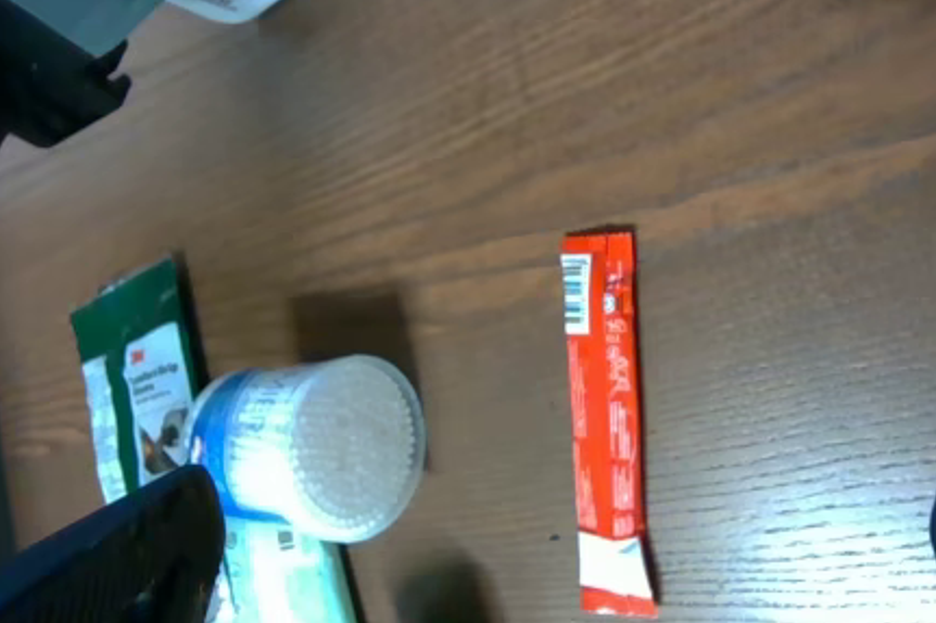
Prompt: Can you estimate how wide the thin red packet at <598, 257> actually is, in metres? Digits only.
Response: 0.03

